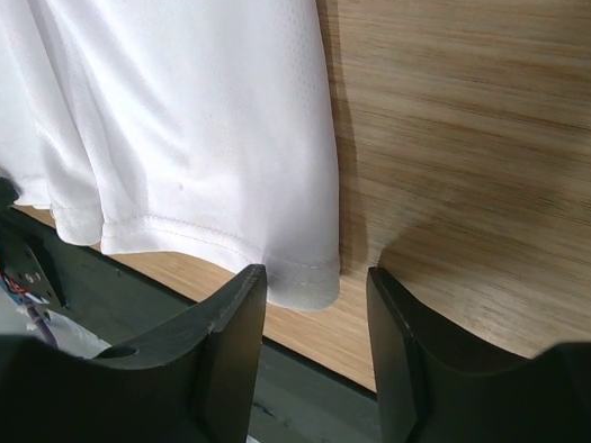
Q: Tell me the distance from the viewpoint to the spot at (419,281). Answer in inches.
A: 5.6 in
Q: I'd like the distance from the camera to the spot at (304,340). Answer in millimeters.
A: 199 mm
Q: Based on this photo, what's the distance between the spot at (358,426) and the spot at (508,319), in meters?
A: 0.111 m
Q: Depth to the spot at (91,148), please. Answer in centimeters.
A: 18.2 cm
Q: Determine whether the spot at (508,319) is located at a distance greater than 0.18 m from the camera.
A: no
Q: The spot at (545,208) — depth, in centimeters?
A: 10.5 cm
